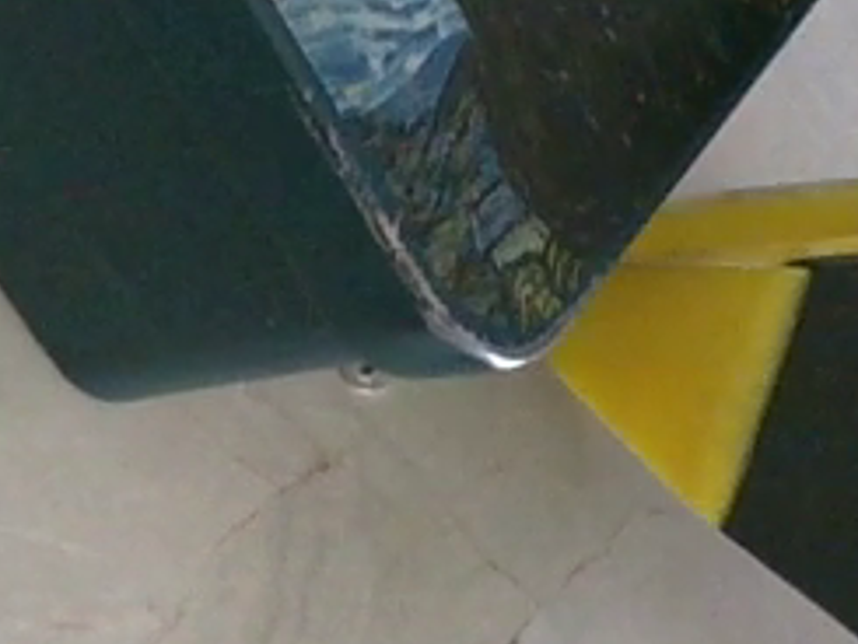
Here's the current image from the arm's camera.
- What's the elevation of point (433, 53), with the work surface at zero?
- Point (433, 53) is 75 millimeters above the work surface.
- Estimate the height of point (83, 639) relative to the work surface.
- Point (83, 639) is 0 millimeters above the work surface.
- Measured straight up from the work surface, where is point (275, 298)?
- Relative to the work surface, the height of point (275, 298) is 54 millimeters.
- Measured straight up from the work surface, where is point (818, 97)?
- Point (818, 97) is 0 millimeters above the work surface.
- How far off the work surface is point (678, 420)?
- Measured up from the work surface, point (678, 420) is at 63 millimeters.
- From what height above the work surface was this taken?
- The lens's height over the work surface is 168 millimeters.
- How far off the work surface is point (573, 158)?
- Measured up from the work surface, point (573, 158) is at 75 millimeters.
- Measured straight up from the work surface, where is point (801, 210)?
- Measured up from the work surface, point (801, 210) is at 49 millimeters.
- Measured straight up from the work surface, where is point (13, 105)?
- Measured up from the work surface, point (13, 105) is at 31 millimeters.
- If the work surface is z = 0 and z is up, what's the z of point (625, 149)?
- Relative to the work surface, the height of point (625, 149) is 75 millimeters.
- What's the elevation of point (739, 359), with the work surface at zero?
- Measured up from the work surface, point (739, 359) is at 72 millimeters.
